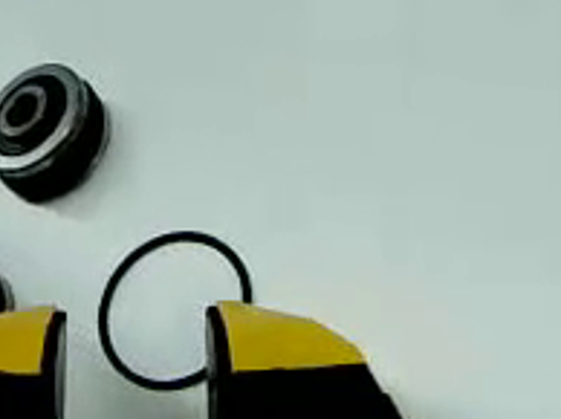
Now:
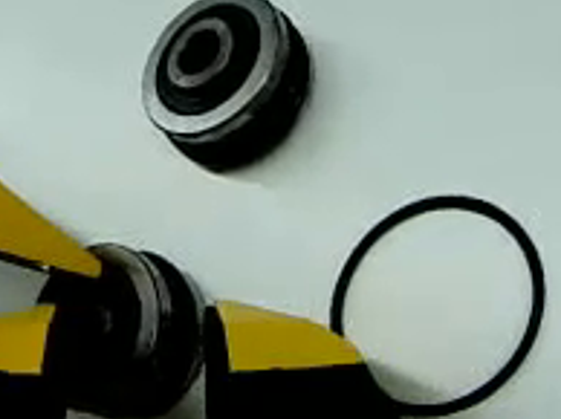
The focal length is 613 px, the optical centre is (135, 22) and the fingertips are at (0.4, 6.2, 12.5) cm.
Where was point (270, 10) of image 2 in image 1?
[77, 82]
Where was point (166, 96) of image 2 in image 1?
out of view
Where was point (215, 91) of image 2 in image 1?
[30, 139]
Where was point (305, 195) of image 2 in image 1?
[92, 223]
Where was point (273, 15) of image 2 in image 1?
[79, 86]
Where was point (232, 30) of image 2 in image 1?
[47, 95]
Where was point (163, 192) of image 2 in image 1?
out of view
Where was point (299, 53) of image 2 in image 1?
[96, 116]
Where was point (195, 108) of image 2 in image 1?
[14, 151]
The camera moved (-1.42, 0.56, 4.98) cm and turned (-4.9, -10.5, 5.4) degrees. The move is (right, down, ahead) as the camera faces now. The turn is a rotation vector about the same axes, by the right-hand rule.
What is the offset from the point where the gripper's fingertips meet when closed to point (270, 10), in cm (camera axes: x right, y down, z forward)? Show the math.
In image 1: (77, 82)
Lens distortion: small
Corrected for the turn = (77, 82) rotated by (4.9, 10.5, -5.4) degrees = (193, 29)
Shift in x = 193 − 270 = -77 px
Pixels from centre = 193 − 135 = 58 px
Depth = (focal length × move right − pixels from centre × move ahead) ÷ shift = (613 × (-1.42) − 58 × 4.98) ÷ (-77) = (-870.46 − 288.84) ÷ (-77) = -1159.3 ÷ (-77) = 15.1 cm
Right of the camera = (x − centre x) × depth ÷ focal length = (270 − 135) × 15.1 ÷ 613 = 3.3 cm
Down from the camera = (y − centre y) × depth ÷ focal length = (10 − 22) × 15.1 ÷ 613 = -0.3 cm
Offset = (right, down, depth) − fingertips = (3.3, -0.3, 15.1) − (0.4, 6.2, 12.5) = (2.9, -6.5, 2.6) cm
Is that point where the fingertips would close? no
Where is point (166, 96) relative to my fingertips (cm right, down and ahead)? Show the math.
In image 1: out of view, so can't triangulate
Estimated depth ≈ 15.4 cm
Right of the camera = (x − centre x) × depth ÷ focal length = (166 − 135) × 15.4 ÷ 613 = 0.8 cm
Down from the camera = (y − centre y) × depth ÷ focal length = (96 − 22) × 15.4 ÷ 613 = 1.9 cm
Offset = (right, down, depth) − fingertips = (0.8, 1.9, 15.4) − (0.4, 6.2, 12.5) = (0.4, -4.3, 2.9) cm
Is that point where the fingertips would close? no
